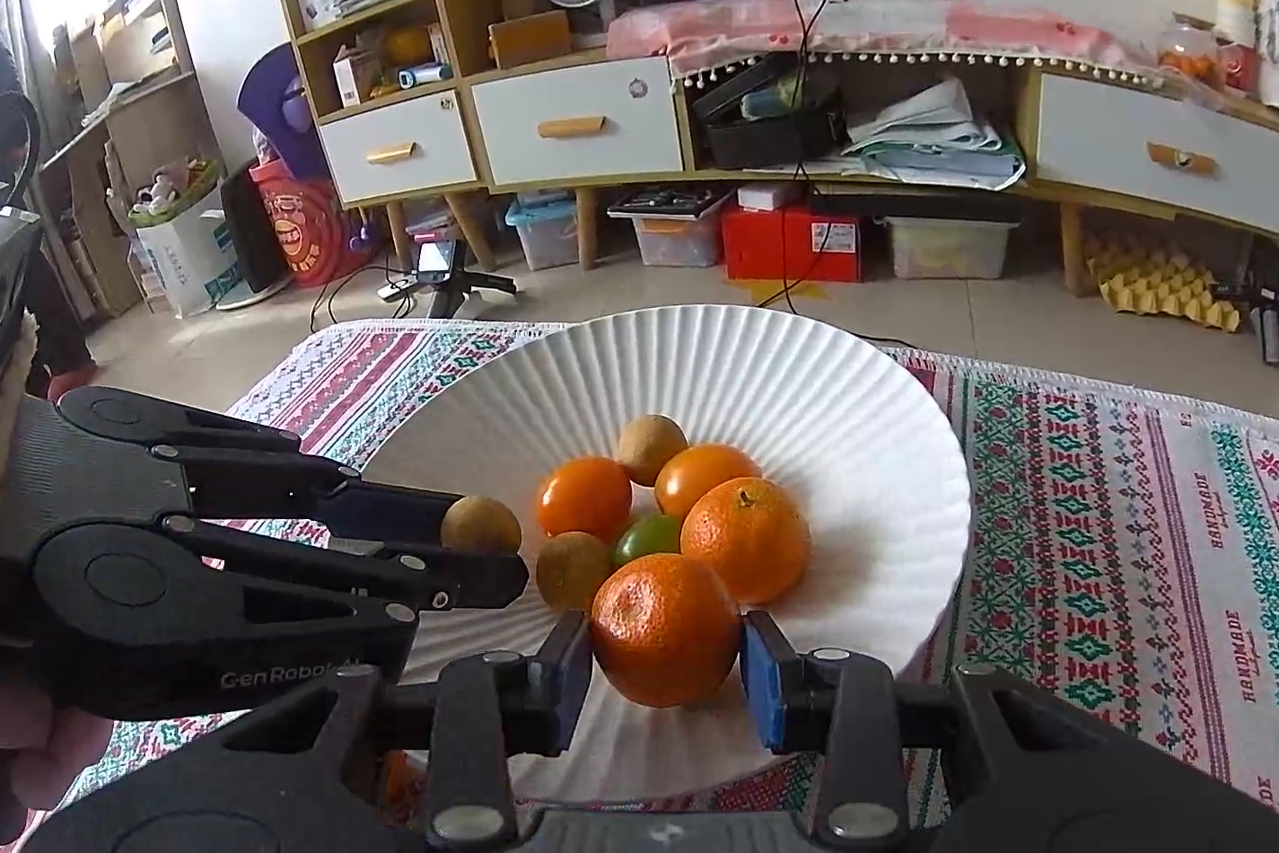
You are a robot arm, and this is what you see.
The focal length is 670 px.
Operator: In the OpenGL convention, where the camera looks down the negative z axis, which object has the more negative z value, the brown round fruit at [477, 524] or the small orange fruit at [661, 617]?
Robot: The brown round fruit
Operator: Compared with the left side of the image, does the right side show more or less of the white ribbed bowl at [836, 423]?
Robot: More
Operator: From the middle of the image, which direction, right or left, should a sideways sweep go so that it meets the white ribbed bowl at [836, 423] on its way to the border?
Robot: Right
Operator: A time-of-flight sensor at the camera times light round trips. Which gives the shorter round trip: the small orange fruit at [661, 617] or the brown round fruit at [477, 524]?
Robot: The small orange fruit
